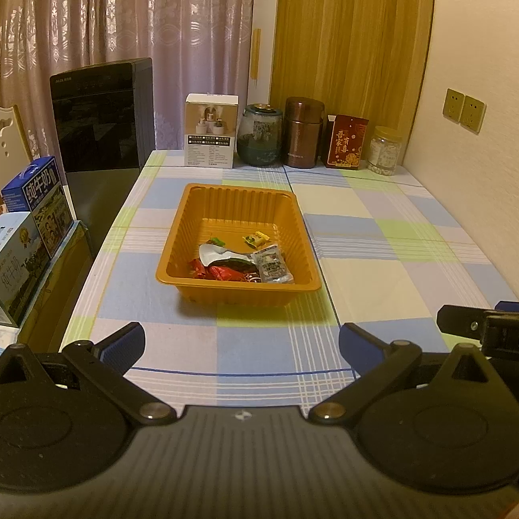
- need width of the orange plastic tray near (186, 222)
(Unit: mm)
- I'd put it at 217 mm.
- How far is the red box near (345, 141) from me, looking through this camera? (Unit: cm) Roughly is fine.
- It's 79 cm away.
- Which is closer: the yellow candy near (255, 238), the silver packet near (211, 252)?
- That's the silver packet.
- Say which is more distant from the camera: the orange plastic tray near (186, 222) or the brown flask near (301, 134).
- It's the brown flask.
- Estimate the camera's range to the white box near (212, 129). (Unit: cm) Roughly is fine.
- About 72 cm.
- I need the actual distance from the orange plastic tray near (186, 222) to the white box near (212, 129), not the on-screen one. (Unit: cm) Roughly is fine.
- About 34 cm, straight-line.
